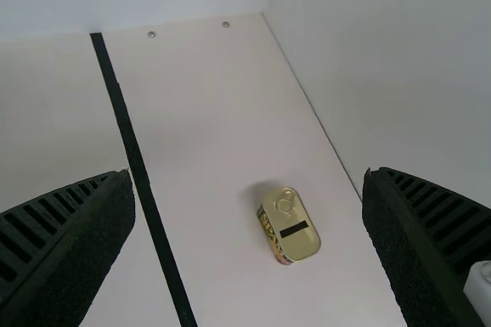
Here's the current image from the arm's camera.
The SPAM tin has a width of 6.3 cm.
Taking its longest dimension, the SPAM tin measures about 9.9 cm.
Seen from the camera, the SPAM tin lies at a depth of 45.2 cm.
